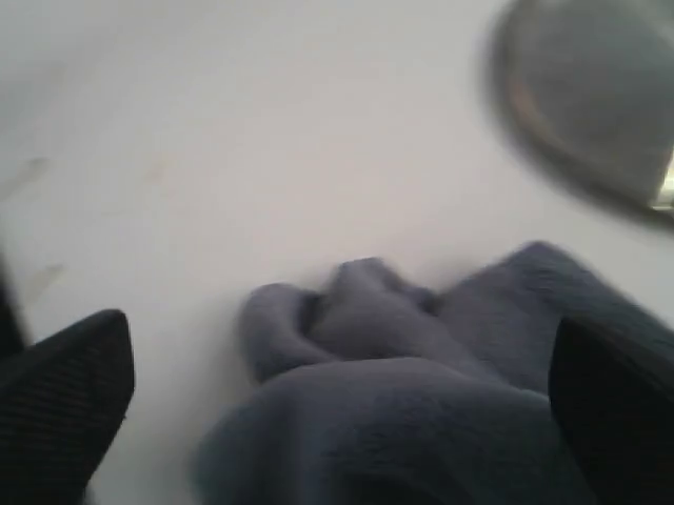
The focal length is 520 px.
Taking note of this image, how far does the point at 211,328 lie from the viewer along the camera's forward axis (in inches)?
12.55

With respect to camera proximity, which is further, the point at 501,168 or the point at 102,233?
the point at 102,233

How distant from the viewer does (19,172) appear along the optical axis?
16.94 inches

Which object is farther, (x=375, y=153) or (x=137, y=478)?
(x=375, y=153)

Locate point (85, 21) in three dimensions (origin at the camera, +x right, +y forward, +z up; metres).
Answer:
(-0.250, 0.521, 0.209)

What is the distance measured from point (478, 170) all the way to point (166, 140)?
240 millimetres

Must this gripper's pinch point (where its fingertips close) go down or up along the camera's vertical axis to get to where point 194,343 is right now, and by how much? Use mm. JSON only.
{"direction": "down", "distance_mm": 35}

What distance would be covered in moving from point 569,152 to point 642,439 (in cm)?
26.6

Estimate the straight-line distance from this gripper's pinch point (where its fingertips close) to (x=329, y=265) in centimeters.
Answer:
20.2

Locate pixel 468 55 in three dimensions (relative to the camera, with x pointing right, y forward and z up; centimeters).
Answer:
(9.8, 38.9, 13.1)

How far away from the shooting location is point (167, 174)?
0.392 metres

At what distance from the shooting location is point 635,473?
0.091 meters

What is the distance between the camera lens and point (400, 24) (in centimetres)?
42.3

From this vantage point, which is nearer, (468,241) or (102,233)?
(468,241)

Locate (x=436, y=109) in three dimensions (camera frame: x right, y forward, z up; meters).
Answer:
(0.071, 0.368, 0.086)

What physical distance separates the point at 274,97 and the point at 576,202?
0.234 metres

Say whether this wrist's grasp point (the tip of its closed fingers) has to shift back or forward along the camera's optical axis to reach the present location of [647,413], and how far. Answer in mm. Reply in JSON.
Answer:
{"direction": "back", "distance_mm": 33}

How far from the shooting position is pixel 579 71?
14.01 inches

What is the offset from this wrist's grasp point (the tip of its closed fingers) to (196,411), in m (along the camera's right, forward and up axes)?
(-0.081, 0.175, -0.068)

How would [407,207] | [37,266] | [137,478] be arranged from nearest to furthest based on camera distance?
[137,478], [407,207], [37,266]

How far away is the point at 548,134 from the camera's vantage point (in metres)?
0.332

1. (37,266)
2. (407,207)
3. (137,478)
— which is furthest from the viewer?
(37,266)

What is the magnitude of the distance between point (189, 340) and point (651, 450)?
0.274 metres

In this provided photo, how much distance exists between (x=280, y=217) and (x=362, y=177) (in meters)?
0.062

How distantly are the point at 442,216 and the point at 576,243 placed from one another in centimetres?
7.6

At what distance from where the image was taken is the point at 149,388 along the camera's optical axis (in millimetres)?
309

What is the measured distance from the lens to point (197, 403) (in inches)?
11.70
